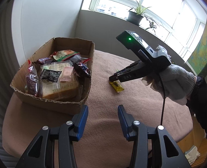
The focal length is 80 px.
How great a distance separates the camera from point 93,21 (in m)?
0.579

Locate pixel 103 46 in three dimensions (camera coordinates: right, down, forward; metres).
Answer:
(-0.002, -0.364, 0.760)

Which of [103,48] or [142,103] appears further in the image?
[103,48]

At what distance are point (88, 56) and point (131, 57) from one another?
0.660 m

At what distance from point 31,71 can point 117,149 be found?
234mm

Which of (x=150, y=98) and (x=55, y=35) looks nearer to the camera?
(x=150, y=98)

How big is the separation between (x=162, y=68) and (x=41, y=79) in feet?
0.791

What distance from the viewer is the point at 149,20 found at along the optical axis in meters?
0.457

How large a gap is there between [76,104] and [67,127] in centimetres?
5.5

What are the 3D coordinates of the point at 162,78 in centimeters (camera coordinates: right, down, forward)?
(11.8, -1.2, 13.5)

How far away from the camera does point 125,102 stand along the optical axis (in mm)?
218

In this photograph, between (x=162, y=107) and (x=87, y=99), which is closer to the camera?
(x=87, y=99)

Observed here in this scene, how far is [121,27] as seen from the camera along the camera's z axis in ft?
2.007

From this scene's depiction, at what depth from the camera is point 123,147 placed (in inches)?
5.32

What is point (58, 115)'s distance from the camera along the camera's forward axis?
0.145 metres

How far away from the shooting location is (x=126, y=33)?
0.441 ft

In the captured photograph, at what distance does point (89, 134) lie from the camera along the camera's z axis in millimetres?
139
